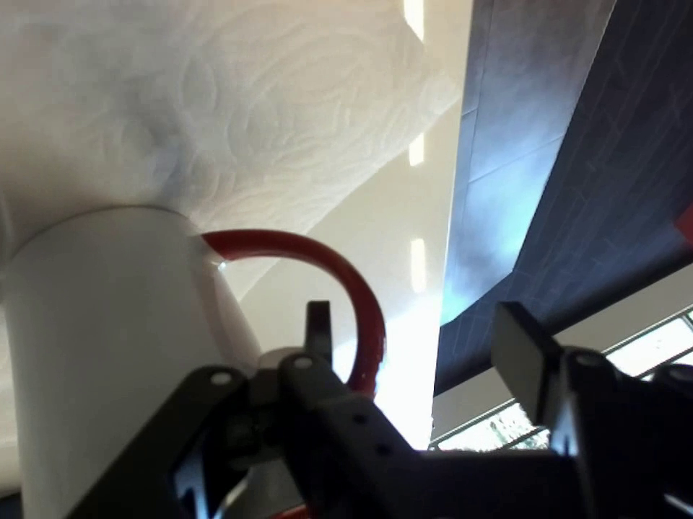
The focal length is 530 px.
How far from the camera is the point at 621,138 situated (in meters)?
2.118

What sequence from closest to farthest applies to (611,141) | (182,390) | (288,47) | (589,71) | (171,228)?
(182,390) → (288,47) → (171,228) → (589,71) → (611,141)

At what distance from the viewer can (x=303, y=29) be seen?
5.52 inches

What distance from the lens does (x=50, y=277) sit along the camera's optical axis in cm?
14.7

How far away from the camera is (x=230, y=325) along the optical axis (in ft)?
0.508

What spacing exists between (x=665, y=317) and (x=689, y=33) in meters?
3.080

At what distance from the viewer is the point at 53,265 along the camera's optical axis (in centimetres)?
14.9

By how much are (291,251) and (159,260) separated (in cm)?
4.5

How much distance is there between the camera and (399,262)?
29.8cm

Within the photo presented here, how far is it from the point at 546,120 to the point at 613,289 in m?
2.688

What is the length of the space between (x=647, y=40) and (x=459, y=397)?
3.343m

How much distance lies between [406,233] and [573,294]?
3735mm

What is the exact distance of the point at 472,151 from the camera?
5.729 feet

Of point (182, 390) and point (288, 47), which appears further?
point (288, 47)

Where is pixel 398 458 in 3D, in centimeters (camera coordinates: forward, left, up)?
(8.5, -0.8, -3.2)

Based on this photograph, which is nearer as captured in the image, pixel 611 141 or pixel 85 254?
pixel 85 254

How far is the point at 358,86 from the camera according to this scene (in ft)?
0.548

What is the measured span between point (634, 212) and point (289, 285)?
304.7cm

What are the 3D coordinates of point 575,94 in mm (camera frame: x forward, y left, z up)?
(1740, -732, 529)

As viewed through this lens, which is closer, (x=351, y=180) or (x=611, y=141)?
(x=351, y=180)

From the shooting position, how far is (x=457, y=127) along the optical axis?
0.216 metres

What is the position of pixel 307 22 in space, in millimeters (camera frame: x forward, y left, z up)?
(139, 10, 62)

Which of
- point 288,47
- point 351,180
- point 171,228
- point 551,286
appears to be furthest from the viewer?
point 551,286
